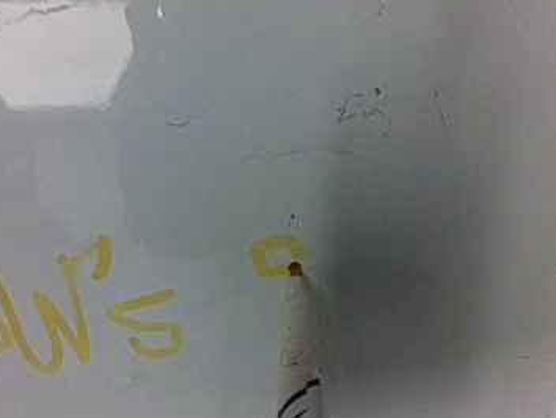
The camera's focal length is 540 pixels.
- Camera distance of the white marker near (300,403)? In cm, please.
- The white marker near (300,403) sits about 9.6 cm away.
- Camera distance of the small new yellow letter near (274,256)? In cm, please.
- The small new yellow letter near (274,256) sits about 13.7 cm away.
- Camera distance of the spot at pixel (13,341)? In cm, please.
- The spot at pixel (13,341) sits about 14.0 cm away.
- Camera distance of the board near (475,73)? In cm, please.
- The board near (475,73) sits about 12.3 cm away.
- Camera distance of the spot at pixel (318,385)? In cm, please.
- The spot at pixel (318,385) sits about 10.1 cm away.
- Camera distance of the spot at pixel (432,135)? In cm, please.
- The spot at pixel (432,135) sits about 12.8 cm away.
